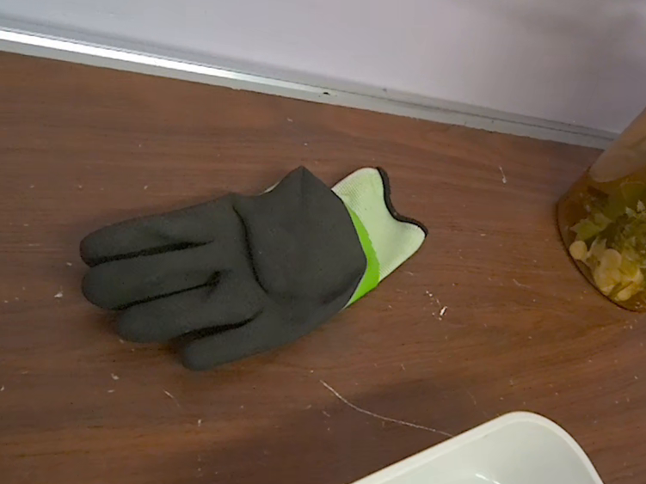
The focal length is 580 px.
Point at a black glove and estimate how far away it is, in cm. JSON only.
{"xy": [232, 273], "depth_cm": 34.8}
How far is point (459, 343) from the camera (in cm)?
44.0
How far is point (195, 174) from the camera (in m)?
0.40
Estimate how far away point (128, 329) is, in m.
0.31
